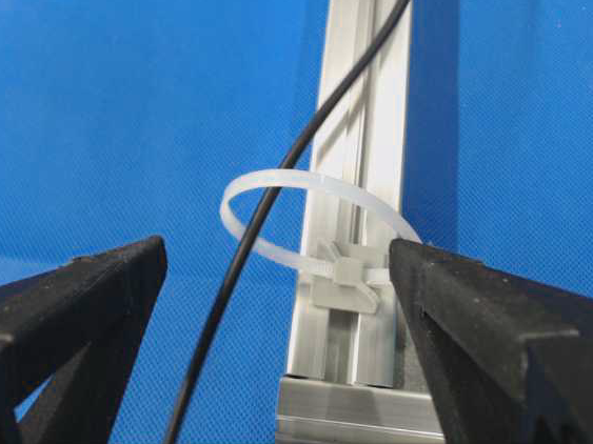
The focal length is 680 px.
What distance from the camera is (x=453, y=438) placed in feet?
0.409

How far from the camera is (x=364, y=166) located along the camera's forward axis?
8.61 inches

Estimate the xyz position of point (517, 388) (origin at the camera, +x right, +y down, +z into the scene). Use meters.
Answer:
(0.028, 0.021, 0.088)

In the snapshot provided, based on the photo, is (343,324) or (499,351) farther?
(343,324)

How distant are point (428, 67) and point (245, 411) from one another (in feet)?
0.479

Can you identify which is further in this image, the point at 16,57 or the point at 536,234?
the point at 16,57

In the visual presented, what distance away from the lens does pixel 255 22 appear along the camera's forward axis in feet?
0.905

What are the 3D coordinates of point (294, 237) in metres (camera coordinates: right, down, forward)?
(-0.001, 0.005, 0.235)

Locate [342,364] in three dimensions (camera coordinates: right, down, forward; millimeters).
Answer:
(13, 39, 189)

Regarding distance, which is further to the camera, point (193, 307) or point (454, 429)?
point (193, 307)

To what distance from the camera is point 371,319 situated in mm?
191

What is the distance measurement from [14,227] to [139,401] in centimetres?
7.8

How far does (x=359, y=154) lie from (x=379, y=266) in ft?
0.142

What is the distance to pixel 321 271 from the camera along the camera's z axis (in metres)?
0.194

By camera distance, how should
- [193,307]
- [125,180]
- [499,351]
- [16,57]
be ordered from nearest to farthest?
1. [499,351]
2. [193,307]
3. [125,180]
4. [16,57]

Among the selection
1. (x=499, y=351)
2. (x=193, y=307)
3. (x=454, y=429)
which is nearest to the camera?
(x=499, y=351)

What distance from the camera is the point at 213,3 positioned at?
28.1cm

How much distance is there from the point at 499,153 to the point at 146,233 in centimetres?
12.9

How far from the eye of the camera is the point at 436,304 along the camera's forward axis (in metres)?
0.123

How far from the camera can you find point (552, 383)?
76 millimetres

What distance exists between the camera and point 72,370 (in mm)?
115

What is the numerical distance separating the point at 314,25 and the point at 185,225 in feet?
0.325

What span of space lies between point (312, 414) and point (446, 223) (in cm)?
8.7
